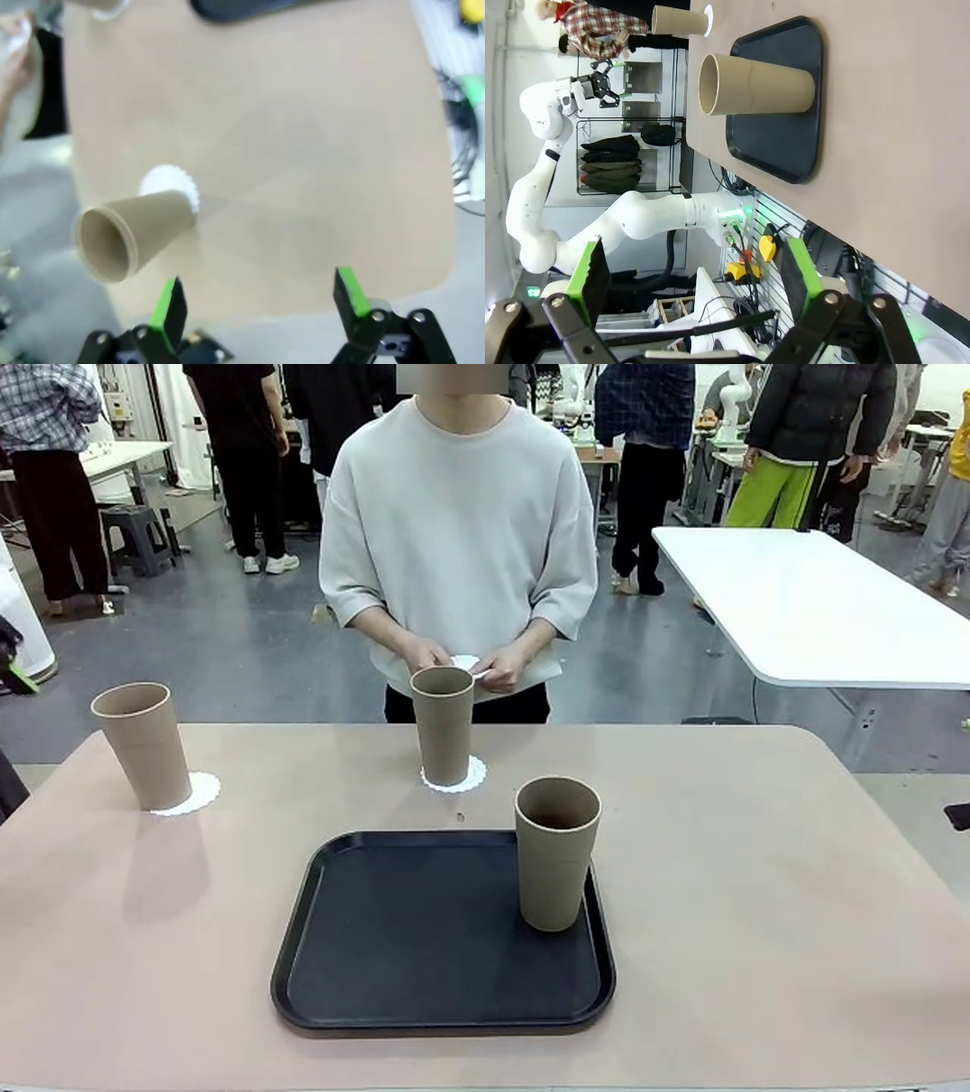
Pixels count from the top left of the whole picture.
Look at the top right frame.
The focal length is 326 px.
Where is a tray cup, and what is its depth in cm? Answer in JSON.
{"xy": [757, 85], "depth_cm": 41.8}
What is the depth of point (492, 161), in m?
3.63
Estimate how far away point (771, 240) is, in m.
0.81
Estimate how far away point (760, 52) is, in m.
0.61
